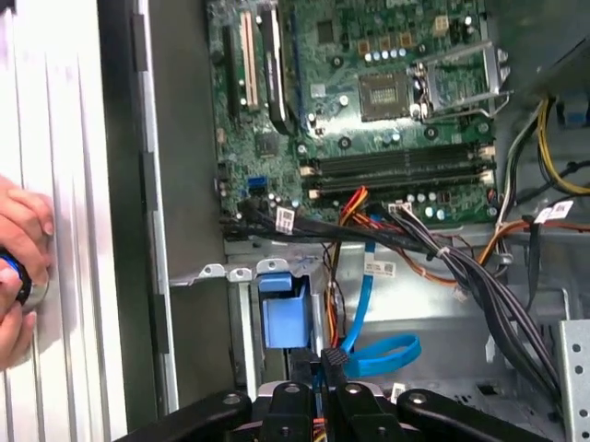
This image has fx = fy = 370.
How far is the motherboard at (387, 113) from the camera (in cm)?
32.4
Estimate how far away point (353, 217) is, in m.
0.283
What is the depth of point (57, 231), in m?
0.396
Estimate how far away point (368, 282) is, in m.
0.288
